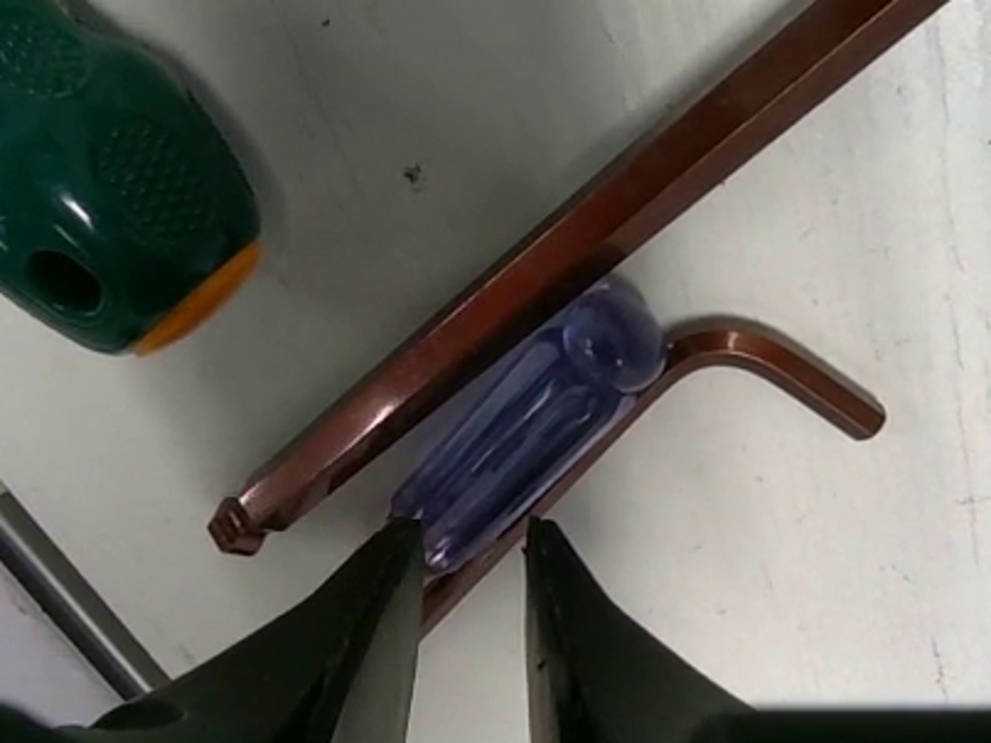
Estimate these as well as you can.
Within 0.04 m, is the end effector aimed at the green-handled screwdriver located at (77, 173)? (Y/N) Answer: N
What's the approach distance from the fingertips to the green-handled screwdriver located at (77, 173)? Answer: Approx. 0.3 in.
